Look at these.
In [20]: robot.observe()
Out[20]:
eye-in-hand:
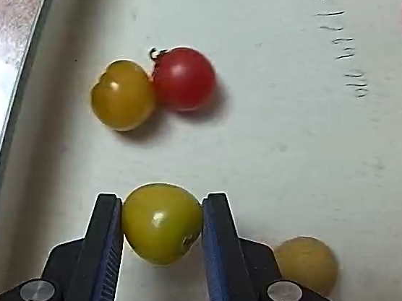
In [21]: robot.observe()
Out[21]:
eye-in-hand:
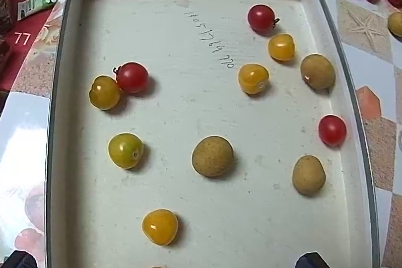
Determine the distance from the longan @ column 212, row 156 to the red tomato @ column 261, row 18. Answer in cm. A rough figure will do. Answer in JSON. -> {"estimate_cm": 12}
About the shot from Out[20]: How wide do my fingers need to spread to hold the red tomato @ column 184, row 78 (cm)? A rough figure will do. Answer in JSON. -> {"estimate_cm": 2}
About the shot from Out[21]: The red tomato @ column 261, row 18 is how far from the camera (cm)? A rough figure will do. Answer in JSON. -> {"estimate_cm": 22}
